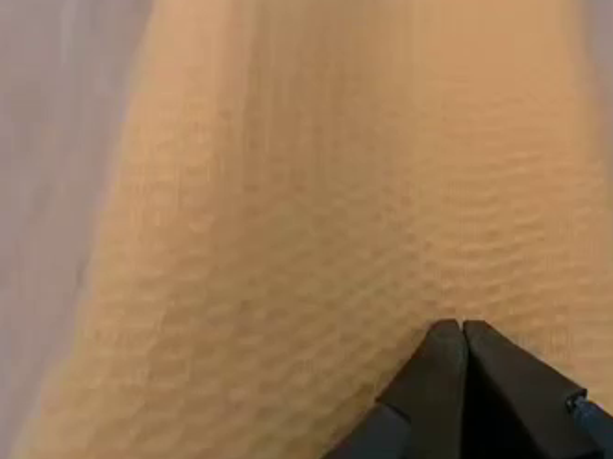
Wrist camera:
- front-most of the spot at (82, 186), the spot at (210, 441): The spot at (210, 441)
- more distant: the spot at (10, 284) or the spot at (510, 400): The spot at (10, 284)
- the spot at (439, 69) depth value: 150 mm
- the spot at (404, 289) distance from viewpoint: 122 mm
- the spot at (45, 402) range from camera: 111 mm
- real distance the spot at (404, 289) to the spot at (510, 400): 53 mm
